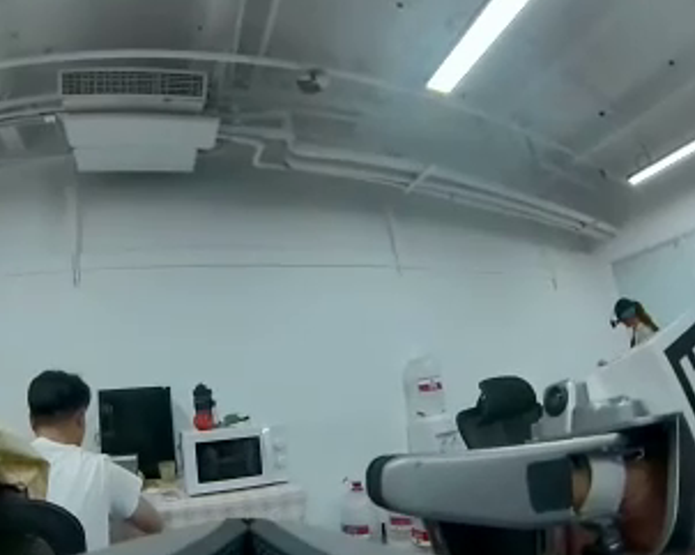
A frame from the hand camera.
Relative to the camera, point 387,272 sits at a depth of 3.2 m.
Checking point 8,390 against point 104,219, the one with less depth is point 8,390.
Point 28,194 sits 2.0 m from the camera.
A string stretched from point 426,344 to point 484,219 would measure 1.8 m.
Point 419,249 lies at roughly 3.4 m from the camera.
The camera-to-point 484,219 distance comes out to 4.1 m.
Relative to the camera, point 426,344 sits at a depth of 3.1 m.
